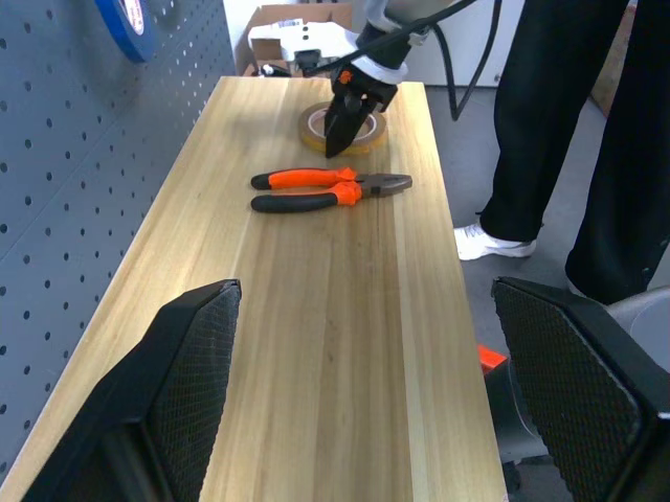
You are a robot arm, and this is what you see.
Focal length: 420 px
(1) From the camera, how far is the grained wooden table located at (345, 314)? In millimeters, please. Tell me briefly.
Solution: The grained wooden table located at (345, 314) lies at roughly 303 mm from the camera.
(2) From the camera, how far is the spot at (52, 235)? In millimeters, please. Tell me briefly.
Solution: The spot at (52, 235) lies at roughly 260 mm from the camera.
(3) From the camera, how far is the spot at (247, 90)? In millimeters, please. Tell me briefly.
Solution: The spot at (247, 90) lies at roughly 529 mm from the camera.
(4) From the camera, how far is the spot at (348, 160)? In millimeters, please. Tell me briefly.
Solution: The spot at (348, 160) lies at roughly 435 mm from the camera.
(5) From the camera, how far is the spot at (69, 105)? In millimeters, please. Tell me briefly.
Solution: The spot at (69, 105) lies at roughly 271 mm from the camera.
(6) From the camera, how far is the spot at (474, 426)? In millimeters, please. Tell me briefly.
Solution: The spot at (474, 426) lies at roughly 248 mm from the camera.
